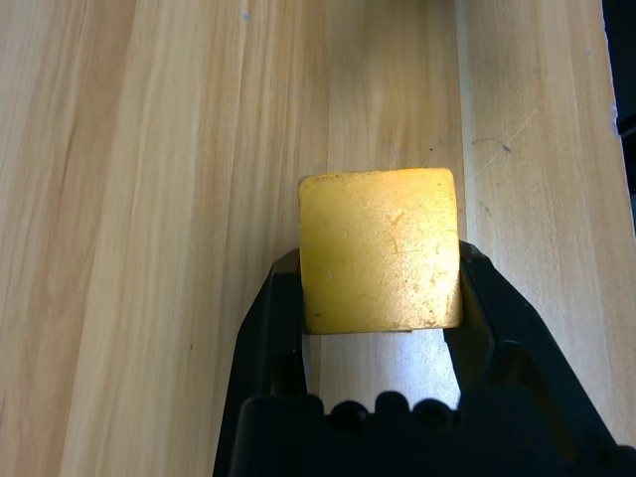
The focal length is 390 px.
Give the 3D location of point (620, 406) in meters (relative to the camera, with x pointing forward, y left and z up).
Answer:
(0.196, -0.152, -0.084)

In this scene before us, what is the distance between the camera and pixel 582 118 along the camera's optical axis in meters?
0.231

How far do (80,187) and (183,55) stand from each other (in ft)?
0.349

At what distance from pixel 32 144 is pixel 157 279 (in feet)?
0.400

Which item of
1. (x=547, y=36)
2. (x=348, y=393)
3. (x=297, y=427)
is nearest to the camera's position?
(x=297, y=427)

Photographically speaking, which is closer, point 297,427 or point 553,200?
point 297,427

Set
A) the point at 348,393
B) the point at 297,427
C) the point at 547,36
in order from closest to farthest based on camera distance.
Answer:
1. the point at 297,427
2. the point at 348,393
3. the point at 547,36

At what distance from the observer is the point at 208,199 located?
0.235 metres

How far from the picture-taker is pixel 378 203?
0.335 feet

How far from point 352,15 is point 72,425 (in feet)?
0.971

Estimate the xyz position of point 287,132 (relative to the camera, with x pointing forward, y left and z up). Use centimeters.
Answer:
(24.1, 1.9, 6.6)

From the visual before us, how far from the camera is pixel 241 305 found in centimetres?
22.3

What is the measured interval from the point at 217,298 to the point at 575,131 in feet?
0.758

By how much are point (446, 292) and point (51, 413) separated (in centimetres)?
22.9

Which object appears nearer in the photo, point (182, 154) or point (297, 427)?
point (297, 427)

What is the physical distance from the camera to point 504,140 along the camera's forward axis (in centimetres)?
23.1

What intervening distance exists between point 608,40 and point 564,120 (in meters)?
0.061

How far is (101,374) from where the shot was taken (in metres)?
0.218

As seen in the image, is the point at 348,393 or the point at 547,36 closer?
the point at 348,393

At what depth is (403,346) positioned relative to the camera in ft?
0.698

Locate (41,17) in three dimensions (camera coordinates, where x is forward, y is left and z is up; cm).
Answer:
(26.2, 18.6, 15.0)

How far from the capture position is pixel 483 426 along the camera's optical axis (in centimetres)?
5.7

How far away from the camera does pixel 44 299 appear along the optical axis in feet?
0.746
